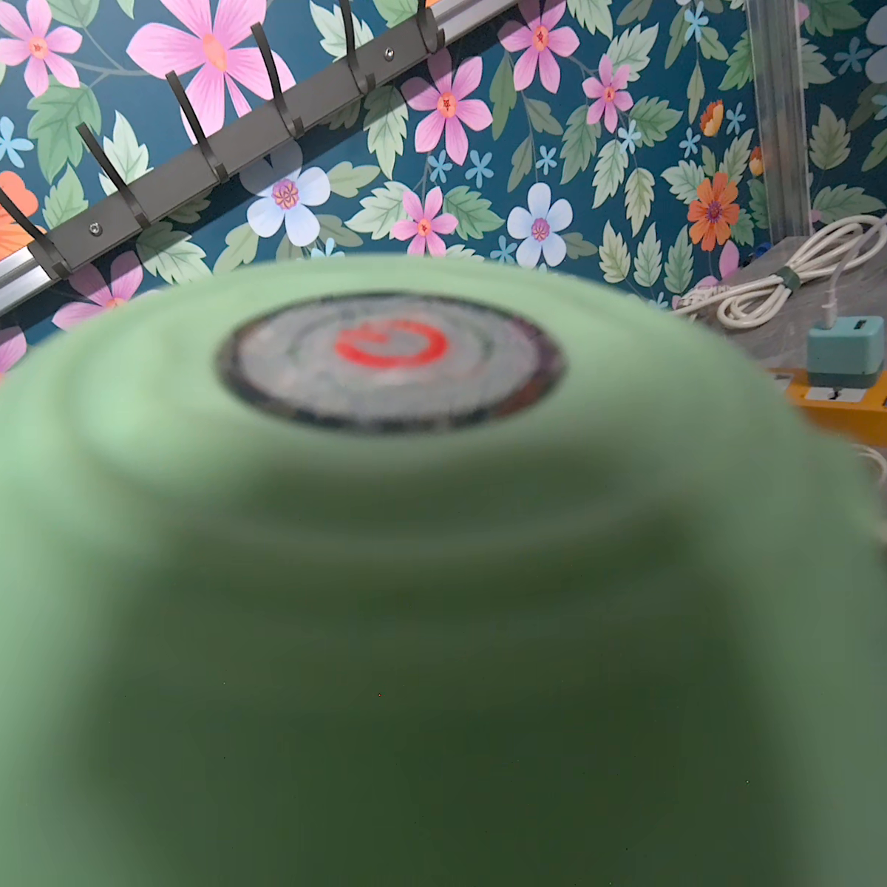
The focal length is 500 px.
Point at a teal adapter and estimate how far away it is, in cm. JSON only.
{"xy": [845, 349], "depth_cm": 37.7}
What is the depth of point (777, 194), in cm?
66.5
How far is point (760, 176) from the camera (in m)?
0.66
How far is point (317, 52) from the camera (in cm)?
45.3
